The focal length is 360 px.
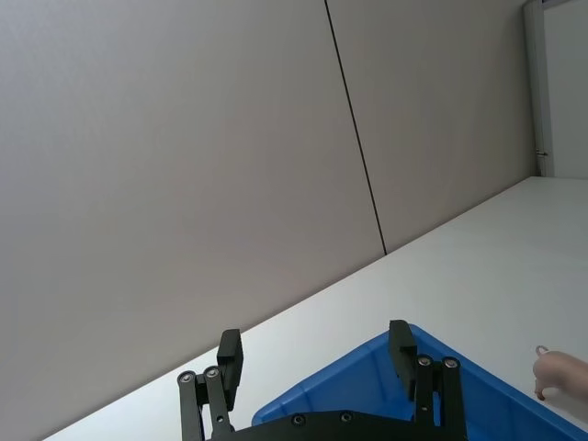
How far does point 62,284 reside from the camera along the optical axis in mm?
419

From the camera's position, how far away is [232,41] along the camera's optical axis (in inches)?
18.90

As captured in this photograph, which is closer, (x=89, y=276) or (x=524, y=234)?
(x=89, y=276)

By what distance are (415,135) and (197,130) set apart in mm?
378

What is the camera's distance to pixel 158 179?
0.459 metres

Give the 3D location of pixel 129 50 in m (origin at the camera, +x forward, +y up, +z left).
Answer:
(0.428, 0.197, 0.199)

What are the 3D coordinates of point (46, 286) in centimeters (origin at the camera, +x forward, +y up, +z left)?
(41.1, -8.2, 28.6)

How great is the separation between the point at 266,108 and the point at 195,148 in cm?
11.7

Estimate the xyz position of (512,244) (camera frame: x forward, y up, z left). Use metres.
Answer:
(0.562, -0.047, -0.339)

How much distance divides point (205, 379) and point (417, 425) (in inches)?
3.29

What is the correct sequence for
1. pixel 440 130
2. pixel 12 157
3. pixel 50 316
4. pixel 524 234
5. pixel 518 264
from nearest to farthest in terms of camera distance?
pixel 12 157 < pixel 50 316 < pixel 518 264 < pixel 524 234 < pixel 440 130

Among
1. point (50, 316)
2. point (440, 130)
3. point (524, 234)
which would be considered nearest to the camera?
point (50, 316)

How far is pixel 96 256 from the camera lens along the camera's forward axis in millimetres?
432

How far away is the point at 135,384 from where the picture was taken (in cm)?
47.4

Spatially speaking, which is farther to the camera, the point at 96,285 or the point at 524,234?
the point at 524,234

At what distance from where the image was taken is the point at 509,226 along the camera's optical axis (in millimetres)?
620

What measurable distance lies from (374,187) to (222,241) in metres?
0.272

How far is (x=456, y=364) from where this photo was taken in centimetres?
14.7

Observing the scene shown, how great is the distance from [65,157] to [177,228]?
0.496 feet

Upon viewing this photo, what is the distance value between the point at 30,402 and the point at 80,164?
0.284 meters

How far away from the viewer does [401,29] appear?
0.587 metres

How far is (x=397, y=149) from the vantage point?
0.624m

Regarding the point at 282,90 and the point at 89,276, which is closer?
the point at 89,276
